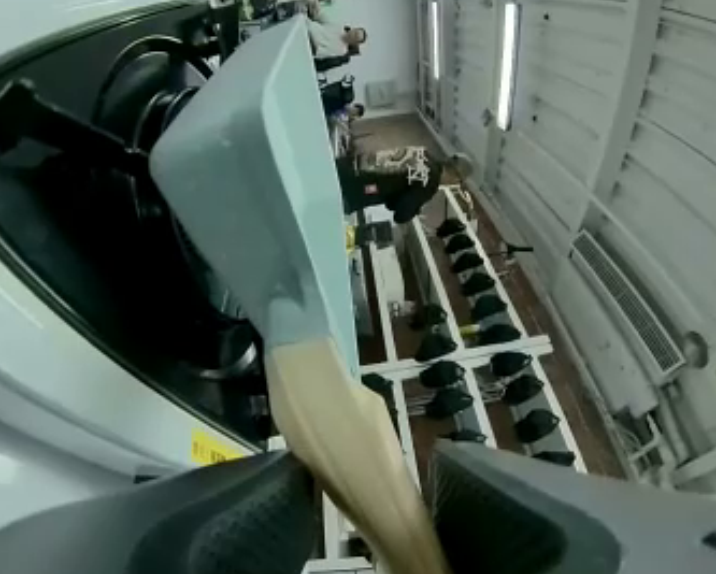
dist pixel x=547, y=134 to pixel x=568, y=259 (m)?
About 1.394 metres.

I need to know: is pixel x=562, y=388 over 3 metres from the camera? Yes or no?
No

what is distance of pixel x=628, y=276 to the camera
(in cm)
Approximately 200.3 centimetres.

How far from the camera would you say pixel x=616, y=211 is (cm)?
Estimated at 213.8 centimetres.

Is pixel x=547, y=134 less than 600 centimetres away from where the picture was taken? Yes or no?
Yes

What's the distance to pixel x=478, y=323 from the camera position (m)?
Estimated at 2.083 metres.

